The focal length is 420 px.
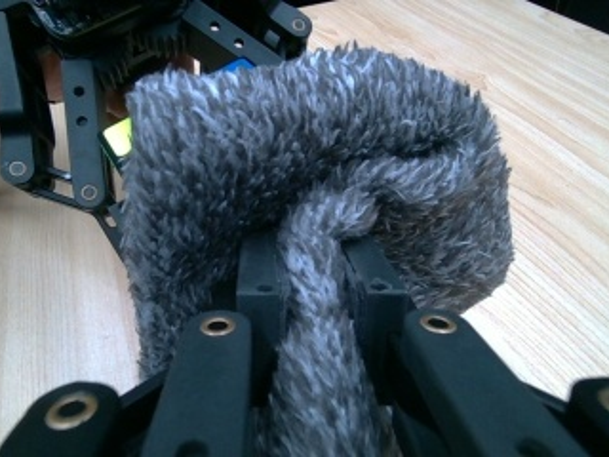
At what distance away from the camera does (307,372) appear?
0.071 metres

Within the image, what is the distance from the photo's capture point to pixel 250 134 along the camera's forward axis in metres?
0.076

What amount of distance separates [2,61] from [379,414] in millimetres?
138

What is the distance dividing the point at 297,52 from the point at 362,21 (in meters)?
0.364

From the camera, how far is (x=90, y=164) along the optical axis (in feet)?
0.403

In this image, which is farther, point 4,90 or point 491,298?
point 491,298

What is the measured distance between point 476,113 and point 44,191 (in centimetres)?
12.4

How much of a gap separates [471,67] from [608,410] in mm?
408

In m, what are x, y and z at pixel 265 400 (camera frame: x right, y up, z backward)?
(-0.007, -0.030, -0.072)

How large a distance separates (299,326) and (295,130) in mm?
37

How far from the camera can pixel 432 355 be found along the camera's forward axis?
0.207 feet

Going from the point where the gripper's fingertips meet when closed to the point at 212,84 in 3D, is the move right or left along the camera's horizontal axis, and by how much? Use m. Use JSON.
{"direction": "left", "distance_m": 0.017}

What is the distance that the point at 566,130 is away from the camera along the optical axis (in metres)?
0.339

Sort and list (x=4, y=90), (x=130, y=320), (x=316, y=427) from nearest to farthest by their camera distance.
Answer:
1. (x=316, y=427)
2. (x=4, y=90)
3. (x=130, y=320)

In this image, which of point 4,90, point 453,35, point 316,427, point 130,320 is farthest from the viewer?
point 453,35

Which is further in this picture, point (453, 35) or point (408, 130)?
point (453, 35)

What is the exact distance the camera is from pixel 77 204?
0.410ft

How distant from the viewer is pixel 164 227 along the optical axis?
0.076m

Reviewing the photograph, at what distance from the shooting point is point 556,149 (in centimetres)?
32.1

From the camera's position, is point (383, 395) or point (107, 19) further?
point (107, 19)

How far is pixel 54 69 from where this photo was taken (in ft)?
0.480

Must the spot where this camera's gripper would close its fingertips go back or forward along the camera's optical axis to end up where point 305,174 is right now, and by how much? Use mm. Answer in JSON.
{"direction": "back", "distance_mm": 28}

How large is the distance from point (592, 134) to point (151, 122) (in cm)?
36.5

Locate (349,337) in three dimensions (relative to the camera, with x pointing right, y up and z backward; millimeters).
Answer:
(8, -20, -75)

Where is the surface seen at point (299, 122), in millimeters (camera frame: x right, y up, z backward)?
(-1, 20, -79)

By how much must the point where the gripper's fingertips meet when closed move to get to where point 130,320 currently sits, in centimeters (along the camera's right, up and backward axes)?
(-9.3, -4.3, -10.3)

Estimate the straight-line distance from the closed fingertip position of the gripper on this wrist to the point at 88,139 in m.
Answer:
0.076
